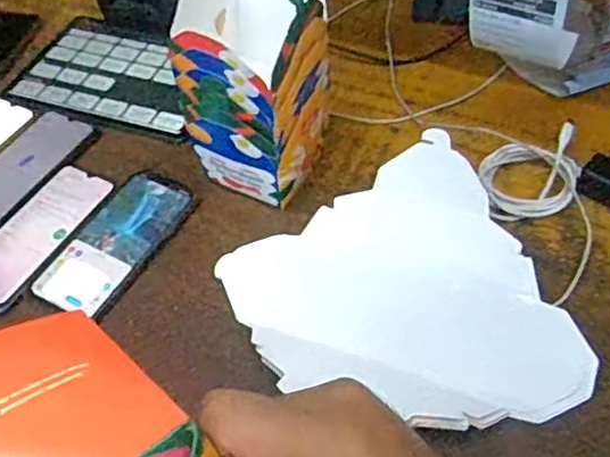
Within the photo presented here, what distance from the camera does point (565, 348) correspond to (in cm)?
53.9

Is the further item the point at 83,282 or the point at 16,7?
the point at 16,7

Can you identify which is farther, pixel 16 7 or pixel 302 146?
pixel 16 7

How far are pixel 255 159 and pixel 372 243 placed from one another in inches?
4.99

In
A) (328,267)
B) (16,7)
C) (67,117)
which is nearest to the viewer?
(328,267)

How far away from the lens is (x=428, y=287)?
1.904 feet

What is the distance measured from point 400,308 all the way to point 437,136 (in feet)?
0.50

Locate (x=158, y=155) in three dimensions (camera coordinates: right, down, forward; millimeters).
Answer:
(-151, -77, 722)

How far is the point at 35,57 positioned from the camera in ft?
2.82

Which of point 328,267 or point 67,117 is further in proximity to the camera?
point 67,117

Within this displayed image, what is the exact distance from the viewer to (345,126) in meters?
0.73

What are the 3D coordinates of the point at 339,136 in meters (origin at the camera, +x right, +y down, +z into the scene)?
(0.037, -0.097, 0.722)

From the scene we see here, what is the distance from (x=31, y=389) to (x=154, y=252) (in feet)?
1.38

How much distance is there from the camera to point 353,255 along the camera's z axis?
605 millimetres

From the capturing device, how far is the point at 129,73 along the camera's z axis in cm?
82.0

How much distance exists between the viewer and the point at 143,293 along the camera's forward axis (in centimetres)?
62.2

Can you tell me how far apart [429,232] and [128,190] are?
30.4 cm

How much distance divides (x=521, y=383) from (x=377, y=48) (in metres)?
0.45

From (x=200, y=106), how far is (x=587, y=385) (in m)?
0.39

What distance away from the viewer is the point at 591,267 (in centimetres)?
58.9

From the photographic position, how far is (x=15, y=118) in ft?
2.55

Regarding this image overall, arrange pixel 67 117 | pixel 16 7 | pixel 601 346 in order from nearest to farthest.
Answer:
pixel 601 346, pixel 67 117, pixel 16 7

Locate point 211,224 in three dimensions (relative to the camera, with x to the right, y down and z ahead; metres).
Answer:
(-0.089, -0.004, 0.666)
